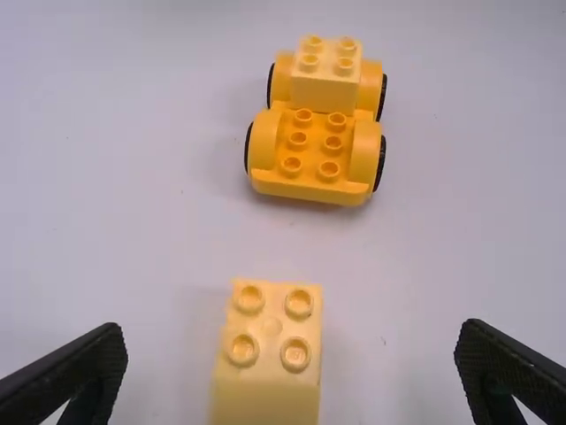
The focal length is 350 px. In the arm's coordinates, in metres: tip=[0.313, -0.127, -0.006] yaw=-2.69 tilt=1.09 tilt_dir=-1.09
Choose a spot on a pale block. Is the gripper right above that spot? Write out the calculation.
Pale block: pixel (271, 354)
Where the gripper would land: (293, 348)
Offset right in the image ≈ -0.007 m
Offset up in the image ≈ -0.001 m
Image right, in the arm's axes = (cos(yaw), sin(yaw)) = (cos(-2.69), sin(-2.69)) = (-0.900, -0.436)
Image up, in the arm's axes = (-sin(yaw), cos(yaw)) = (0.436, -0.900)
Move = offset right × image right + offset up × image up = -0.007 × (-0.900, -0.436) + (-0.001) × (0.436, -0.900) = (0.006, 0.004) m
New position = tip + move = (0.313, -0.127) + (0.006, 0.004) = (0.319, -0.123) m
Distance to move = √(0.006² + 0.004²) = 0.007 m
Lined up (within 0.02 m)? 0.007 < 0.02, so yes
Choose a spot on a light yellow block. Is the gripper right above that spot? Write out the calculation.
Light yellow block: pixel (327, 75)
Where the gripper would land: (293, 348)
Offset right in the image ≈ 0.017 m
Offset up in the image ≈ 0.116 m
Image right, in the arm's axes = (cos(yaw), sin(yaw)) = (cos(-2.69), sin(-2.69)) = (-0.900, -0.436)
Image up, in the arm's axes = (-sin(yaw), cos(yaw)) = (0.436, -0.900)
Move = offset right × image right + offset up × image up = 0.017 × (-0.900, -0.436) + 0.116 × (0.436, -0.900) = (0.035, -0.112) m
New position = tip + move = (0.313, -0.127) + (0.035, -0.112) = (0.348, -0.239) m
Distance to move = √(0.035² + (-0.112)²) = 0.117 m
Lined up (within 0.02 m)? 0.117 ≥ 0.02, so no
